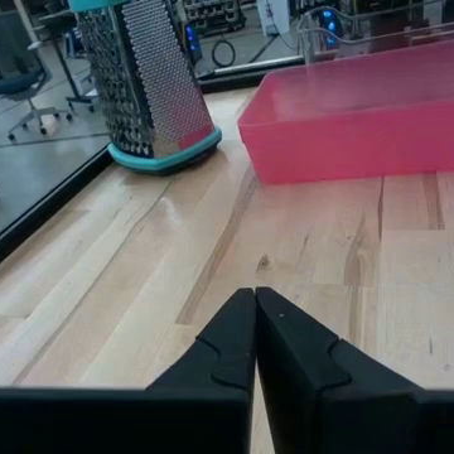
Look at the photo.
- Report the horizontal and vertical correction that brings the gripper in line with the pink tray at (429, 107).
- 6.2 inches right and 1.5 inches up to line up with the pink tray.
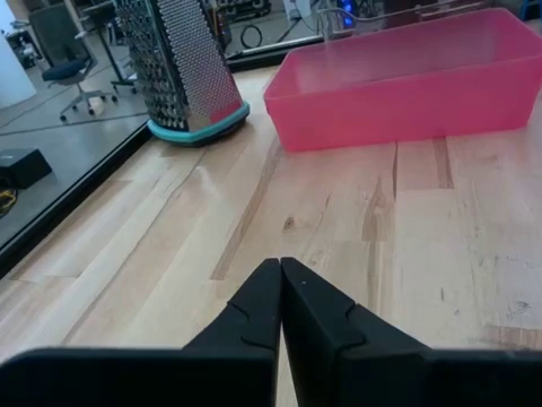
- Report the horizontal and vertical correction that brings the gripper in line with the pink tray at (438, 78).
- 6.1 inches right and 2.1 inches up to line up with the pink tray.
